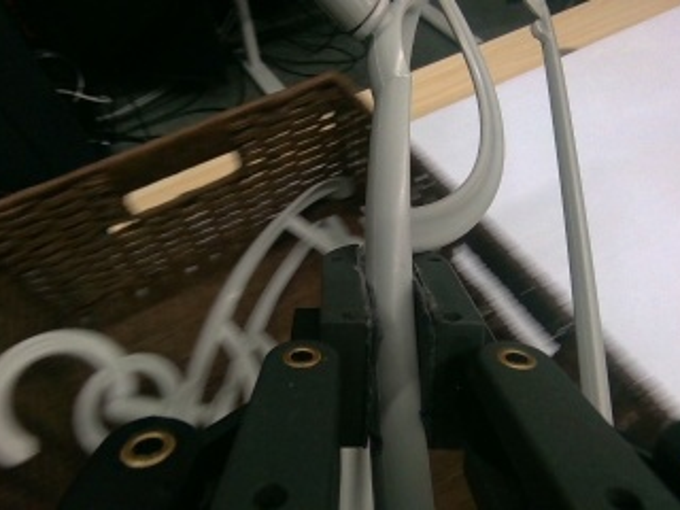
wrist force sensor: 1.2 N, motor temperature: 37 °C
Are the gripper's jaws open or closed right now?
They are closed around a pale grey hanger.
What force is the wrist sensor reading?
1.2 N
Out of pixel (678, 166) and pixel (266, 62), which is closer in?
pixel (678, 166)
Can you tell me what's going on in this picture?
A dark gripper is holding a pale grey plastic hanger over a brown woven basket that has more hangers in it, with a white surface off to the right.
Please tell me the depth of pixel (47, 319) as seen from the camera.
approximately 31.9 centimetres
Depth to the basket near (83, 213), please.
approximately 30.0 centimetres
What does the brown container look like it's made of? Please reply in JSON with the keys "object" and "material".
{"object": "brown container", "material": "woven wicker or a wicker-like material"}
